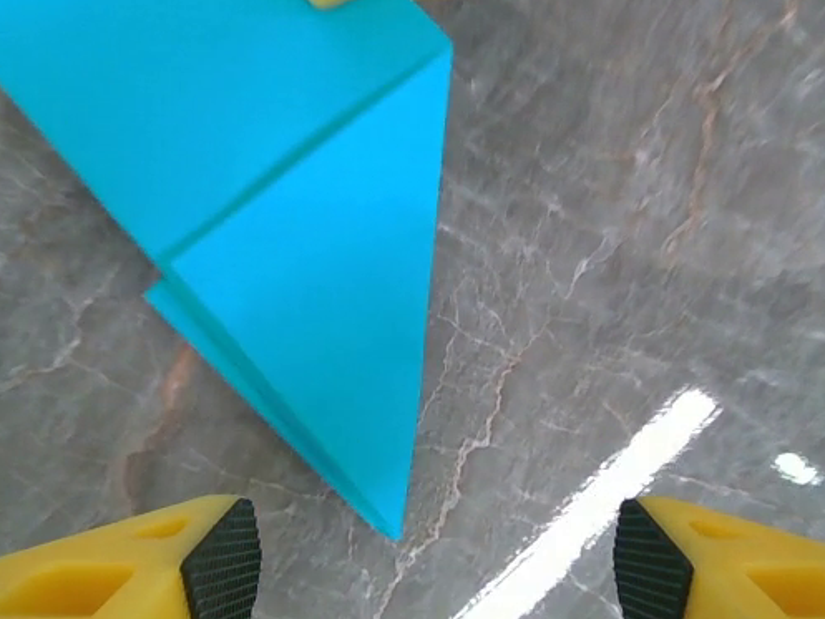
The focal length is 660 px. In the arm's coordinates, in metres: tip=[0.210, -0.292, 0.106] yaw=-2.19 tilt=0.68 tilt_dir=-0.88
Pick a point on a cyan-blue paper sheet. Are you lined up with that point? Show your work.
Cyan-blue paper sheet: pixel (254, 130)
Spot straight below the gripper: (379, 481)
Gap right in the picture ≈ -0.033 m
Gap up in the picture ≈ 0.084 m
Picture right, in the arm's axes = (cos(yaw), sin(yaw)) = (cos(-2.19), sin(-2.19)) = (-0.580, -0.814)
Picture up, in the arm's axes = (-sin(yaw), cos(yaw)) = (0.814, -0.580)
Move = gap right × picture right + gap up × picture up = -0.033 × (-0.580, -0.814) + 0.084 × (0.814, -0.580) = (0.088, -0.022) m
Goal = tip + move = (0.210, -0.292) + (0.088, -0.022) = (0.298, -0.314) m
Length of the move = √(0.088² + (-0.022)²) = 0.091 m
Lined up (within 0.02 m)? 0.091 ≥ 0.02, so no
